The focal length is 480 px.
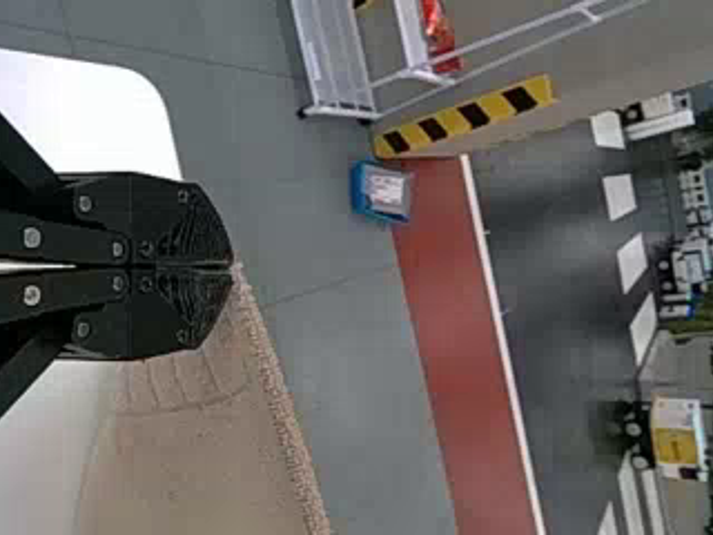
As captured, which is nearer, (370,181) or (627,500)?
(370,181)

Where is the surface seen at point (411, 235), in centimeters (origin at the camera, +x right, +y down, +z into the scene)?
(26.6, -15.5, 231.0)

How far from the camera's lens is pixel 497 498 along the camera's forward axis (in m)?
2.605

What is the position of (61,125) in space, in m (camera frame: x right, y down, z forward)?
(-0.261, -0.126, 0.445)

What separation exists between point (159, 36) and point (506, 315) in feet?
7.952

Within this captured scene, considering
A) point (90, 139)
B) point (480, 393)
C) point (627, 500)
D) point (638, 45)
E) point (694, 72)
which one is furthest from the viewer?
point (627, 500)

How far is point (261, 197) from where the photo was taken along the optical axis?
1658 millimetres

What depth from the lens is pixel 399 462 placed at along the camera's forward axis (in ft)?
6.552

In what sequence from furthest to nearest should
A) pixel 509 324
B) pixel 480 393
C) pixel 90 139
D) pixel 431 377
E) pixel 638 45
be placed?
1. pixel 509 324
2. pixel 480 393
3. pixel 431 377
4. pixel 638 45
5. pixel 90 139

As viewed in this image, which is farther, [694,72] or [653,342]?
[653,342]

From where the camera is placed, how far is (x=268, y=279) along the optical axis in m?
1.626

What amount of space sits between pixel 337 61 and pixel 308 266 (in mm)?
847

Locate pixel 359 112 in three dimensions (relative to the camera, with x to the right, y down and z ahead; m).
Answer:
(0.017, -0.635, 1.980)

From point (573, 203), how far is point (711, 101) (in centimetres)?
982.4

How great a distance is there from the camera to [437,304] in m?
2.410

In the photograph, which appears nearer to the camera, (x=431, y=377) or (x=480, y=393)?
(x=431, y=377)

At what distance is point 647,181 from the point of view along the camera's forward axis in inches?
324.58

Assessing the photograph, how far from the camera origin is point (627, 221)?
21.004ft

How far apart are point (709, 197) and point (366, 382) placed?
522.98 inches

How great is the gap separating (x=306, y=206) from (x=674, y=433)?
15.141ft

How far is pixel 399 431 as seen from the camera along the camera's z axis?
202.8 cm

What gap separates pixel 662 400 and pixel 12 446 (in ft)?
18.707

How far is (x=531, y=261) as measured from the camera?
3486mm
